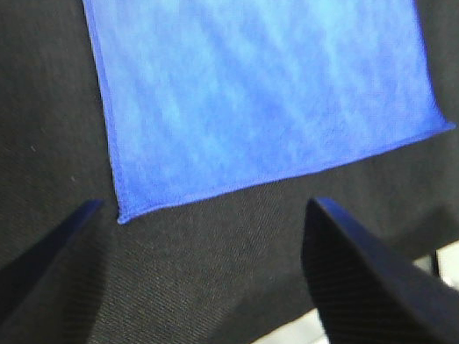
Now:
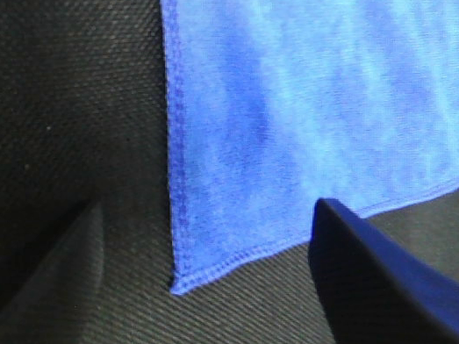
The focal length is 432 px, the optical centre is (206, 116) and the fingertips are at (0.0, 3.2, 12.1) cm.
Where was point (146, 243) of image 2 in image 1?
[102, 200]
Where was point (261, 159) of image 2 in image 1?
[166, 146]
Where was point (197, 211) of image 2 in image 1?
[129, 176]
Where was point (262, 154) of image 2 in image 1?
[167, 144]
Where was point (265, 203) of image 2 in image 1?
[173, 173]
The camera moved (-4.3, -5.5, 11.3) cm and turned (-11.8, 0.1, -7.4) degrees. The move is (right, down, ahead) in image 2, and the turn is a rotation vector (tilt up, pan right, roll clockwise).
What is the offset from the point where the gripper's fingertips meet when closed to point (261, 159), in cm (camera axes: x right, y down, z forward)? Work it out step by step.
Same point in image 1: (166, 146)
Lens distortion: small
Without the rotation = (166, 146) rotated by (11.8, -0.1, 7.4) degrees = (167, 51)
Parallax in y = 51 − 159 = -108 px
Pixels from centre = 51 − 116 = -65 px
Depth = (focal length × move down − pixels from centre × move ahead) / parallax = (432 × (-5.5) − (-65) × 11.3) / (-108) = (-2376 − (-734.5)) / (-108) = -1641.5 / (-108) = 15.2 cm
Right of the camera = (x − centre x) × depth / focal length = (261 − 206) × 15.2 / 432 = 1.9 cm
Down from the camera = (y − centre y) × depth / focal length = (159 − 116) × 15.2 / 432 = 1.5 cm
From the fingertips = (right, down, depth) − fingertips = (1.9, 1.5, 15.2) − (0.0, 3.2, 12.1) = (1.9, -1.7, 3.1) cm
Between the fingers? no
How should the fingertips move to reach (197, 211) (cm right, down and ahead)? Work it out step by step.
Same point in image 1: (129, 176)
Lens distortion: small
Without the rotation = (129, 176) rotated by (11.8, -0.1, 7.4) degrees = (127, 76)
Parallax in y = 76 − 211 = -135 px
Pixels from centre = 76 − 116 = -40 px
Depth = (focal length × move down − pixels from centre × move ahead) / parallax = (432 × (-5.5) − (-40) × 11.3) / (-135) = (-2376 − (-452)) / (-135) = -1924 / (-135) = 14.3 cm
Right of the camera = (x − centre x) × depth / focal length = (197 − 206) × 14.3 / 432 = -0.3 cm
Down from the camera = (y − centre y) × depth / focal length = (211 − 116) × 14.3 / 432 = 3.1 cm
From the fingertips = (right, down, depth) − fingertips = (-0.3, 3.1, 14.3) − (0.0, 3.2, 12.1) = (-0.3, -0.1, 2.2) cm
Between the fingers? no
